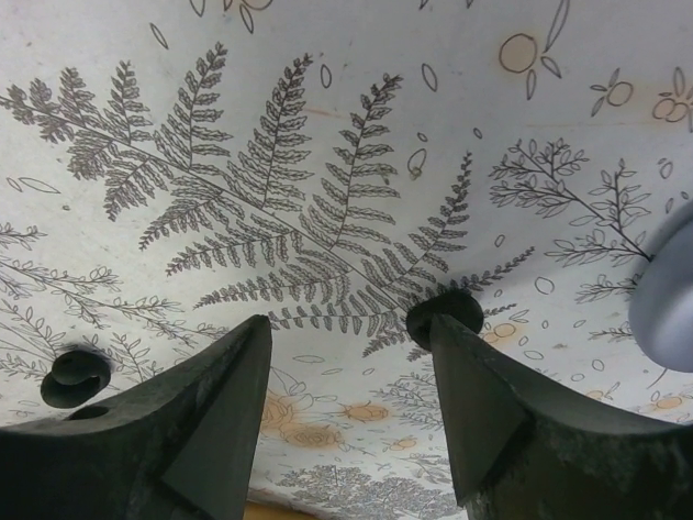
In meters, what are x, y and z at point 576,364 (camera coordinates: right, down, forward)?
(0.096, 0.044, 0.196)

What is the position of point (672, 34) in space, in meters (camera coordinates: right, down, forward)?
(0.068, -0.047, 0.098)

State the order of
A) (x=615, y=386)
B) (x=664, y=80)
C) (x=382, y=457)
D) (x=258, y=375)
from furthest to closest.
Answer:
(x=382, y=457), (x=615, y=386), (x=258, y=375), (x=664, y=80)

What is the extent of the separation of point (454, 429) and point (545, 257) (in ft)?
0.208

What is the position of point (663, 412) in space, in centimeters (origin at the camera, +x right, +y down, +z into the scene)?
(16.0, 7.7, 23.5)

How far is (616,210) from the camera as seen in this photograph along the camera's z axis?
0.134m

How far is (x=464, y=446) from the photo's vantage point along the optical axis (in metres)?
0.106

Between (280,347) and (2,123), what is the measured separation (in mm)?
112

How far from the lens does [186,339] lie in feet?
0.581

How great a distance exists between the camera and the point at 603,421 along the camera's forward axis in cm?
6.4

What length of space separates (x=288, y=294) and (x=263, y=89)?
0.072m

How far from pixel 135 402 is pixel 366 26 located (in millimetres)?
83

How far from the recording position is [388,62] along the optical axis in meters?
0.102

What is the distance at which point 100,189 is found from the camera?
0.126 m

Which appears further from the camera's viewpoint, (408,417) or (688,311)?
(408,417)

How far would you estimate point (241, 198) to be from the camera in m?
0.128

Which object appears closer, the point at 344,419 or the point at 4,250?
the point at 4,250

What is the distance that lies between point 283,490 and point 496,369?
0.260 metres

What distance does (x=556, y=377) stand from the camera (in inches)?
8.06

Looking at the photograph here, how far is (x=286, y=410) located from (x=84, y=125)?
6.06 inches

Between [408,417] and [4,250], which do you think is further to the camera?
[408,417]

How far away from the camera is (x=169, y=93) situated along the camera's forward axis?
0.106 meters

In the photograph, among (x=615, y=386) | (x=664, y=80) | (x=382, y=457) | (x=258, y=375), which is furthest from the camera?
(x=382, y=457)
